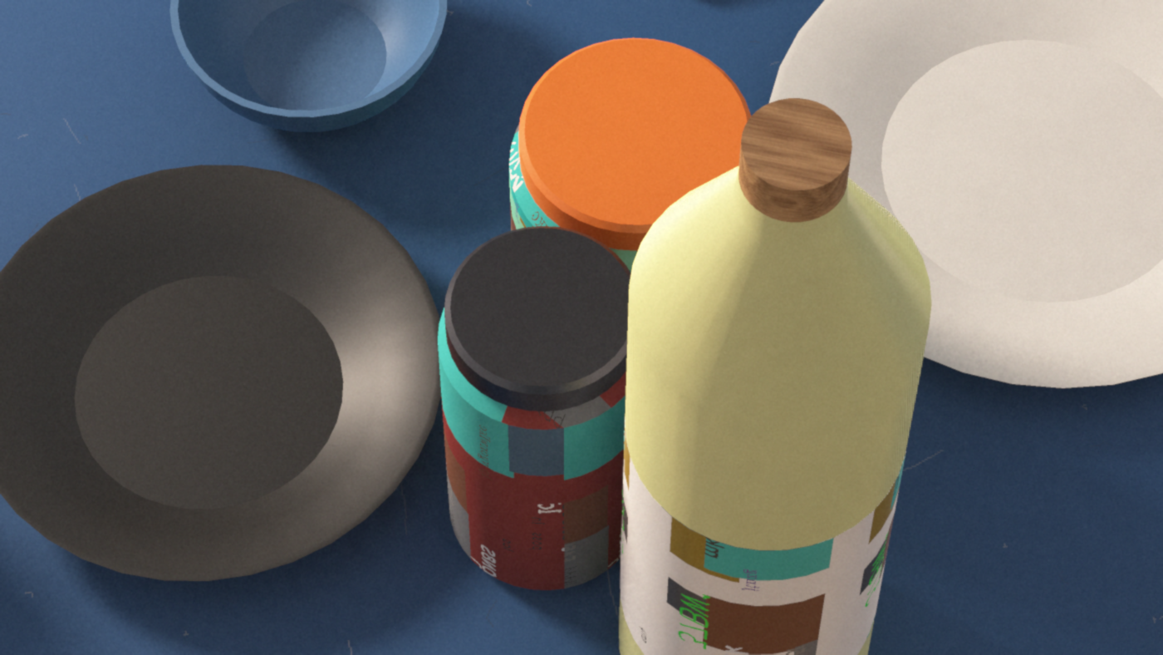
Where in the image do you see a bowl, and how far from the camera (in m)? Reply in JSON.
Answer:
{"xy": [307, 56], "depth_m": 1.259}

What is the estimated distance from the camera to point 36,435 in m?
1.164

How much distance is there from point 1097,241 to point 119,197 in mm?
368

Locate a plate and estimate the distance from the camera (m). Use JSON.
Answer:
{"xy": [211, 372], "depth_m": 1.186}

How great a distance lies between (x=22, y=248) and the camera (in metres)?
1.192

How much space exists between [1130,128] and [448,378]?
0.334 meters

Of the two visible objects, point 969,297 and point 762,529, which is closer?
point 762,529

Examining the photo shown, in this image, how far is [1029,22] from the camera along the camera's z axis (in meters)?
1.265

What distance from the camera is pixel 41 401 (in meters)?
1.174

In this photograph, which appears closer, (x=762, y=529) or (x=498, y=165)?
(x=762, y=529)

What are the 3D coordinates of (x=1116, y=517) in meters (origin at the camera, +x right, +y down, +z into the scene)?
(0.193, 0.068, 1.161)

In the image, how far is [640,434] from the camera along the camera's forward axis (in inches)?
38.19

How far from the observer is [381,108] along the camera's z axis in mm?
1216

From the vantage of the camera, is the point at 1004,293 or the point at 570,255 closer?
the point at 570,255

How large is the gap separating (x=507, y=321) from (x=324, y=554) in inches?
6.27

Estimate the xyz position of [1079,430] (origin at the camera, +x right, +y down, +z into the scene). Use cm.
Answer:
(18.2, 3.8, 118.0)

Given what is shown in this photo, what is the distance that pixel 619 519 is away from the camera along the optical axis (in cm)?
111.8

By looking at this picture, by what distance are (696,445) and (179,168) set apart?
1.121 feet

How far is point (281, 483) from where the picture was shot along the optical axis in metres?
1.163
